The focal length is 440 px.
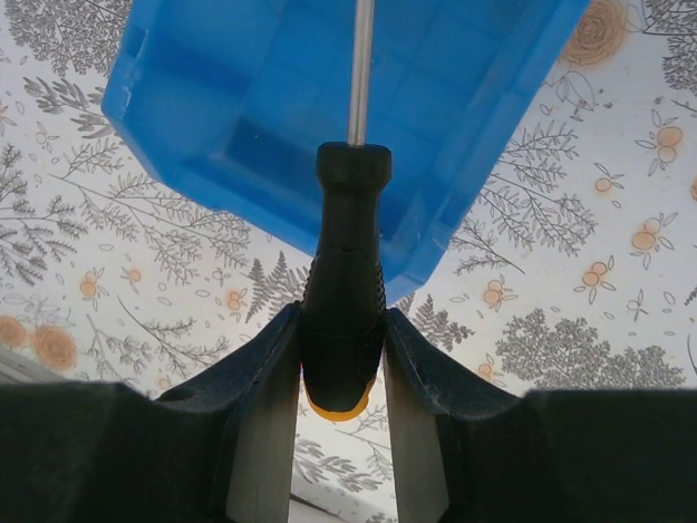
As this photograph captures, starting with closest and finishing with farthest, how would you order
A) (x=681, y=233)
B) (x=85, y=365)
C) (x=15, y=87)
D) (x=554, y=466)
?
(x=554, y=466), (x=681, y=233), (x=15, y=87), (x=85, y=365)

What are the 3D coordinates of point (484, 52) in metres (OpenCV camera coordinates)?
(0.079, -0.121, 0.251)

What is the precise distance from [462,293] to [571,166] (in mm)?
102

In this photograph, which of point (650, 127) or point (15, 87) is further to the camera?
point (15, 87)

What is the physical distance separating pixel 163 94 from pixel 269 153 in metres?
0.093

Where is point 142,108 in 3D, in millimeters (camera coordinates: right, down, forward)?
(-89, -66, 187)

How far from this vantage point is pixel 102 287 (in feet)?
1.089

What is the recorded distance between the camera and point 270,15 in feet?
0.825

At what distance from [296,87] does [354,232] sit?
0.604 ft

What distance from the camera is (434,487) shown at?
0.205 ft

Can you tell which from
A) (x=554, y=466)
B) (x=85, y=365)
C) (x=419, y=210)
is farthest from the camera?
(x=85, y=365)

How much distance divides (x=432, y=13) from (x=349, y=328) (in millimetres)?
211

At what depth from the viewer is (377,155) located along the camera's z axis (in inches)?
4.57

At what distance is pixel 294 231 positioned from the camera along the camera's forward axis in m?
0.240

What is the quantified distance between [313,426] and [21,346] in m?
0.251

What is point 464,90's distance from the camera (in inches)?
10.15

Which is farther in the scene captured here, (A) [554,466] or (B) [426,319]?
(B) [426,319]

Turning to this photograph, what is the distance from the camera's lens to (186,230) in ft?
1.016

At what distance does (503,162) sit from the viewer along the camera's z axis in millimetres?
266

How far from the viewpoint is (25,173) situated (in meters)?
0.319

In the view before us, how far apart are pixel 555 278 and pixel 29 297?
391mm

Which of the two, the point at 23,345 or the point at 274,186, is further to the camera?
the point at 23,345

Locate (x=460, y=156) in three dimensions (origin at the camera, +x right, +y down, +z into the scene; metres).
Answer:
(0.046, -0.043, 0.181)
